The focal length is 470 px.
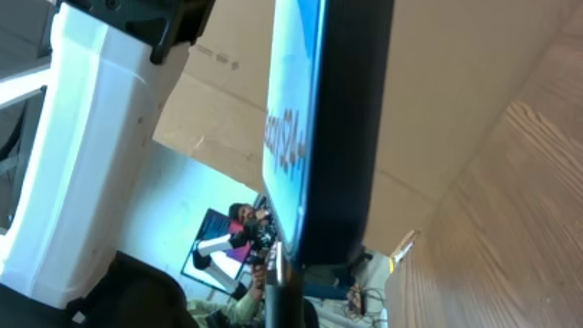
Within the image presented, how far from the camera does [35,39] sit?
3354 millimetres

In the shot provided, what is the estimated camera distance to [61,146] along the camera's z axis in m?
0.252

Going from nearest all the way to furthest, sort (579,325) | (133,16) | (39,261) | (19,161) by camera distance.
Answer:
(133,16) < (39,261) < (579,325) < (19,161)

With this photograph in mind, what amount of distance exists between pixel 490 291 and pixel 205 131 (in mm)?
554

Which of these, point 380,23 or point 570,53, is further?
point 570,53

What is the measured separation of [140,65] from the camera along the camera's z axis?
235 mm

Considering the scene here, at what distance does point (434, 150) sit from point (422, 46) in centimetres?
17.6

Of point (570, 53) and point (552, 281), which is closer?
point (552, 281)

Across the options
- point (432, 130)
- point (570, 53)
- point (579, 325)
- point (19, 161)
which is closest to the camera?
point (579, 325)

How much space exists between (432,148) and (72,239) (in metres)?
0.660

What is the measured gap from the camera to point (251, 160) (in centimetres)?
87.8

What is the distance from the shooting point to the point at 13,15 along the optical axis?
3335 mm

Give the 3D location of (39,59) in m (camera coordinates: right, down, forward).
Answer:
(-1.802, -0.742, 3.397)

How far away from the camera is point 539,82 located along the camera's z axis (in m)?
0.702

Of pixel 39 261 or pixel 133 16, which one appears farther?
pixel 39 261

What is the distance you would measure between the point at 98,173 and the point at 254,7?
0.578 metres

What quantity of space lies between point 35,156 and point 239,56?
58.1 centimetres

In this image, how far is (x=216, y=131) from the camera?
869 millimetres

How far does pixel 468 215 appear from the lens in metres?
0.703

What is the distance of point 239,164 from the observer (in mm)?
884

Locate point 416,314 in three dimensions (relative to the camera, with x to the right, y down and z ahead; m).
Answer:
(0.193, 0.232, 0.703)

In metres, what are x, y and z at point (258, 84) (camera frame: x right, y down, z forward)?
(-0.057, -0.137, 0.822)

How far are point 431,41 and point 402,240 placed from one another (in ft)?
1.200
